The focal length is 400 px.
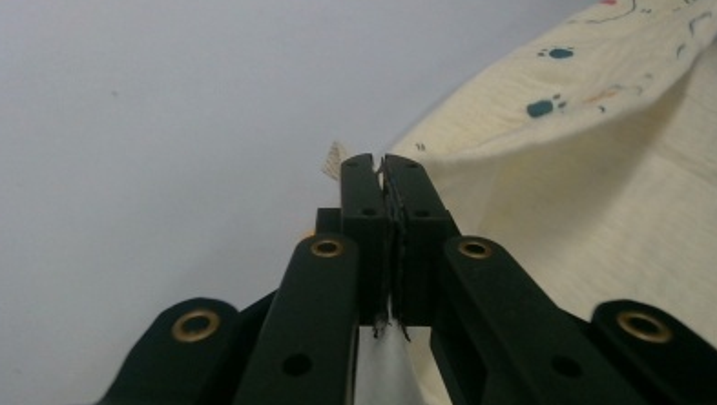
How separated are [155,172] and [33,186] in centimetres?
4.8

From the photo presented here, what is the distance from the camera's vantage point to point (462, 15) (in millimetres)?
258

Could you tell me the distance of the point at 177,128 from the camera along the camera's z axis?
0.18 m

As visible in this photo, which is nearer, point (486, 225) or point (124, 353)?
point (124, 353)

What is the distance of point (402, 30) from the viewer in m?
0.24

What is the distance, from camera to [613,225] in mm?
163

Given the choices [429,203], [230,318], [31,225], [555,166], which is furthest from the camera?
[555,166]

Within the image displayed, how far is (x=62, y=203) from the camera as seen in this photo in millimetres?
155

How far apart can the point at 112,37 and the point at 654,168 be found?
290mm

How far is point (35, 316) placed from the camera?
13.0 cm

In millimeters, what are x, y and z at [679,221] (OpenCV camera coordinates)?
(135, 8, 167)

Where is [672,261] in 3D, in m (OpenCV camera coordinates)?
(0.122, 0.023, 0.154)

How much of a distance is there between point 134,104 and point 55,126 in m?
0.04

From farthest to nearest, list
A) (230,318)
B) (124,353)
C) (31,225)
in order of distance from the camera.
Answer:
(31,225)
(124,353)
(230,318)

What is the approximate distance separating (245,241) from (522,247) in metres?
0.11

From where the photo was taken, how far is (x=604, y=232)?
6.32 inches

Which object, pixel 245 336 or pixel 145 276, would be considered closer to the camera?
pixel 245 336

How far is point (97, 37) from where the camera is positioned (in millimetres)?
219

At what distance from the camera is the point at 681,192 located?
0.577 feet

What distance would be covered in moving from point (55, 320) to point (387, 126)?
152 mm

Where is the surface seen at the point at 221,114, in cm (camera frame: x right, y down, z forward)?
(-6.7, -4.3, 19.1)

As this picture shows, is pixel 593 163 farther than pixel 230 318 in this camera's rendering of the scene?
Yes

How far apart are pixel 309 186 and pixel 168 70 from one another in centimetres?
10.9
